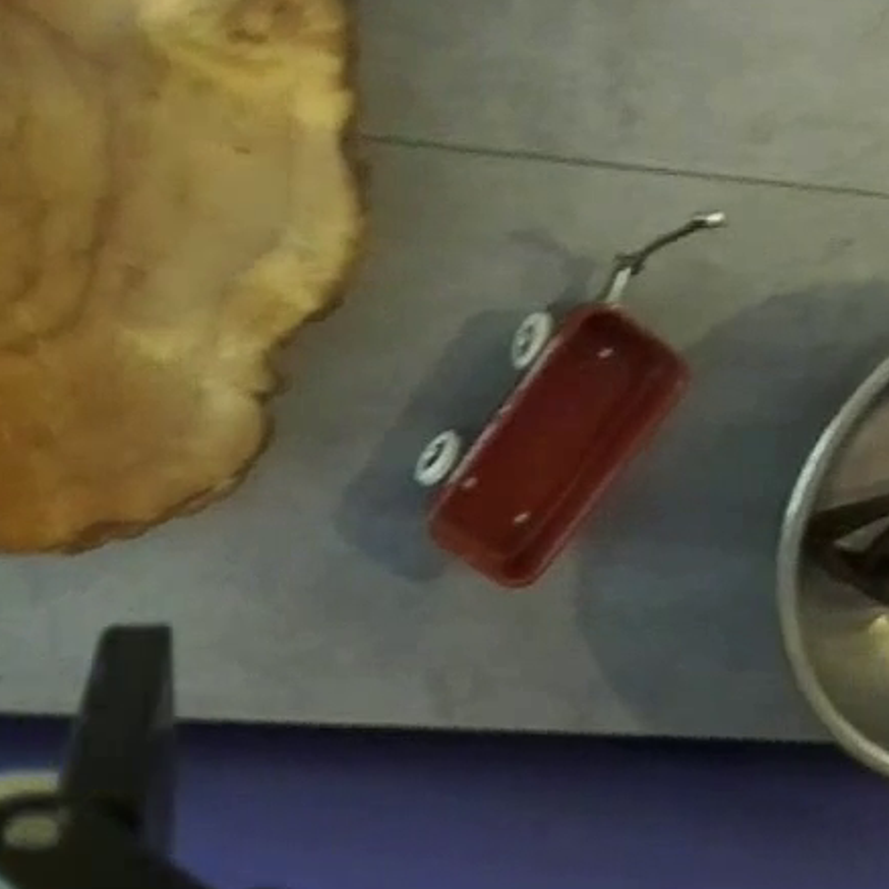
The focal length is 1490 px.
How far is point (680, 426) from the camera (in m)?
0.565
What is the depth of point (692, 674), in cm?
60.5
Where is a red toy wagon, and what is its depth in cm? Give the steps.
Pixel: (558, 454)
Edge pixels: (515, 330), (652, 436)
Size in the image = √((652 − 515)² + (436 − 330)²) = 173 px
Physical size ≈ 6.2 cm
Depth = focal length × physical size / size in the image = 1490 × 6.2 / 173 = 53.4 cm
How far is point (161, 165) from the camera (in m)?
0.483
